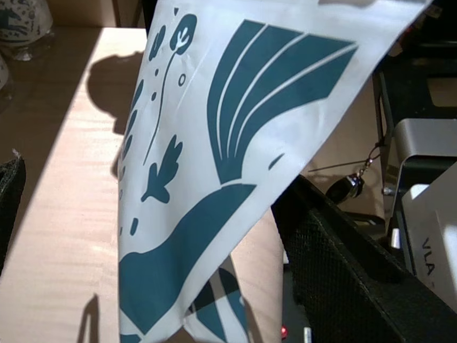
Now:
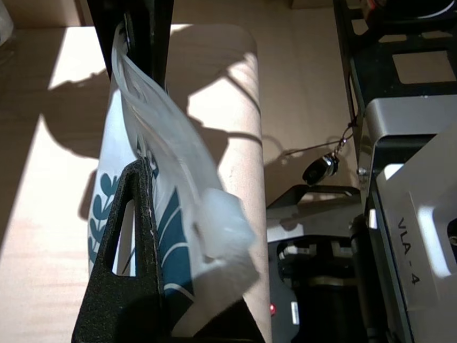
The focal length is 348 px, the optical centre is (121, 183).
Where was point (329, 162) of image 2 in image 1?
[353, 182]
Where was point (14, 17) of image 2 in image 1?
[53, 14]
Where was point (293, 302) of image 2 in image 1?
[306, 328]
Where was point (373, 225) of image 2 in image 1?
[396, 245]
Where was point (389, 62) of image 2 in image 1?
[423, 84]
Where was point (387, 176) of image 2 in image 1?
[413, 196]
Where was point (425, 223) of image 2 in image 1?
[451, 243]
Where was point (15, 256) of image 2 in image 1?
[34, 232]
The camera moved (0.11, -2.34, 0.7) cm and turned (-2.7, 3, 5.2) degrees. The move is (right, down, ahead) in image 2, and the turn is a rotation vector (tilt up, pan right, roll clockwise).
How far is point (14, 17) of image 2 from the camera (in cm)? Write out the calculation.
Match in image 1: (53, 14)
Lens distortion: small
With the camera's turn undone = (53, 14) rotated by (2.7, -3, -5.2) degrees = (16, -1)
Disparity in y = -1 - 17 = -18 px
Pixels from centre = -1 - 183 = -184 px
Depth = (focal length · move down - pixels from centre · move ahead) / disparity = (348 · (-2.34) - (-184) · 0.7) / (-18) = (-814.32 - (-128.8)) / (-18) = -685.52 / (-18) = 38.1 cm
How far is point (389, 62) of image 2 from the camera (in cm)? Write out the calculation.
Match in image 1: (423, 84)
Lens distortion: small
With the camera's turn undone = (423, 84) rotated by (2.7, -3, -5.2) degrees = (386, 45)
Disparity in y = 45 - 62 = -17 px
Pixels from centre = 45 - 183 = -138 px
Depth = (focal length · move down - pixels from centre · move ahead) / disparity = (348 · (-2.34) - (-138) · 0.7) / (-17) = (-814.32 - (-96.6)) / (-17) = -717.72 / (-17) = 42.2 cm
